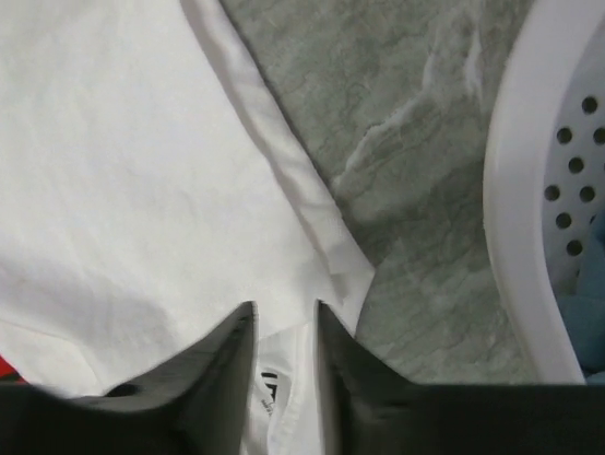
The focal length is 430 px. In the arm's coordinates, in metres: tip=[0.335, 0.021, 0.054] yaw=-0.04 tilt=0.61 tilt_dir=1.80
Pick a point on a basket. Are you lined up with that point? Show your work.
Basket: pixel (564, 144)
Going straight down, the gripper lands at: (306, 274)
Error right in the image ≈ 0.096 m
Error up in the image ≈ 0.056 m
Image right, in the arm's axes = (cos(yaw), sin(yaw)) = (cos(-0.04), sin(-0.04)) = (0.999, -0.040)
Image up, in the arm's axes = (-sin(yaw), cos(yaw)) = (0.040, 0.999)
Move = error right × image right + error up × image up = 0.096 × (0.999, -0.040) + 0.056 × (0.040, 0.999) = (0.098, 0.052) m
Goal = tip + move = (0.335, 0.021) + (0.098, 0.052) = (0.433, 0.073) m
Distance to move = √(0.098² + 0.052²) = 0.111 m
Lined up (within 0.02 m)? 0.111 ≥ 0.02, so no
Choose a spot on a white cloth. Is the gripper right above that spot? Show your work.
White cloth: pixel (131, 194)
Going straight down, the gripper lands at: (306, 274)
Error right in the image ≈ -0.078 m
Error up in the image ≈ 0.034 m
Image right, in the arm's axes = (cos(yaw), sin(yaw)) = (cos(-0.04), sin(-0.04)) = (0.999, -0.040)
Image up, in the arm's axes = (-sin(yaw), cos(yaw)) = (0.040, 0.999)
Move = error right × image right + error up × image up = -0.078 × (0.999, -0.040) + 0.034 × (0.040, 0.999) = (-0.077, 0.037) m
Goal = tip + move = (0.335, 0.021) + (-0.077, 0.037) = (0.258, 0.058) m
Distance to move = √((-0.077)² + 0.037²) = 0.085 m
Lined up (within 0.02 m)? 0.085 ≥ 0.02, so no
